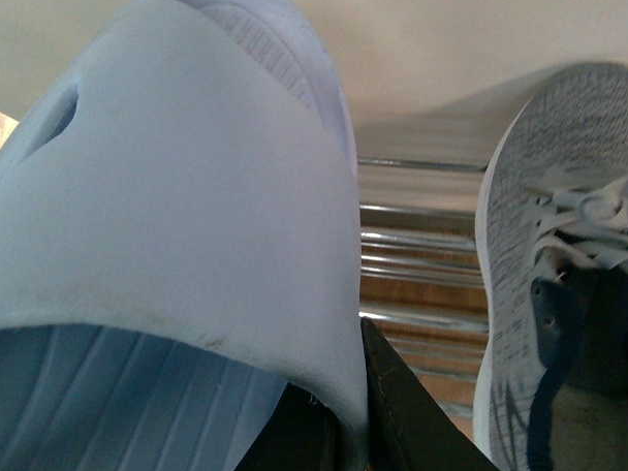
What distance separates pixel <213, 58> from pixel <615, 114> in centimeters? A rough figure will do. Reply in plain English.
About 23 centimeters, straight-line.
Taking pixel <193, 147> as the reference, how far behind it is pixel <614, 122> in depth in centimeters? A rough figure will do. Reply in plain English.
My estimate is 15 centimeters.
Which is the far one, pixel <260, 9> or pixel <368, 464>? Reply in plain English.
Pixel <260, 9> is the farther one.
